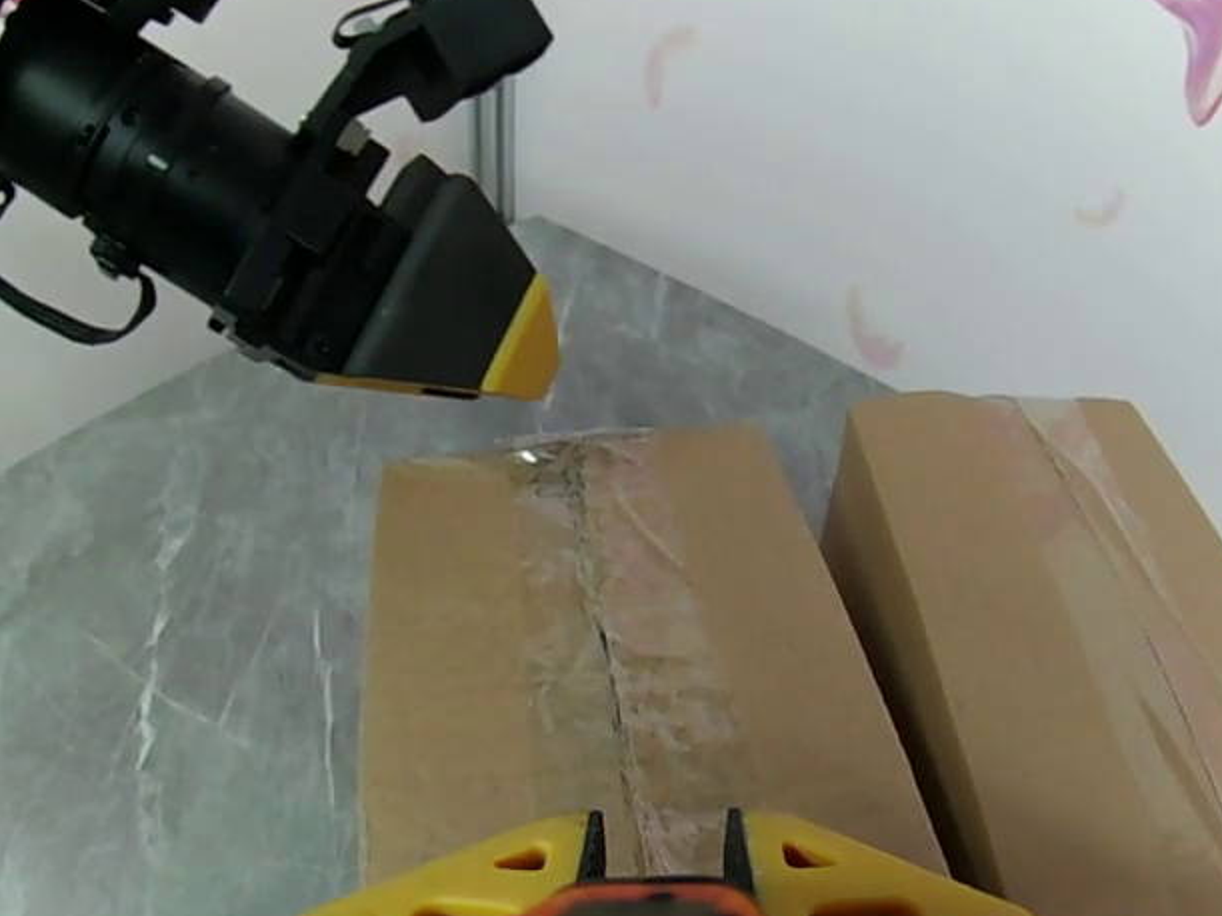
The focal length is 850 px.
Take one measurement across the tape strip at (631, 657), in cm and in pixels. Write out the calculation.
Actual size ≈ 4.9 cm
Edges: (526, 671), (710, 647)
Apparent size = √((710 − 526)² + (671 − 647)²) = 186 px
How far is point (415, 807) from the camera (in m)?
0.172
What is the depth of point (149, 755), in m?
0.325
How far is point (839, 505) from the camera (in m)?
0.305
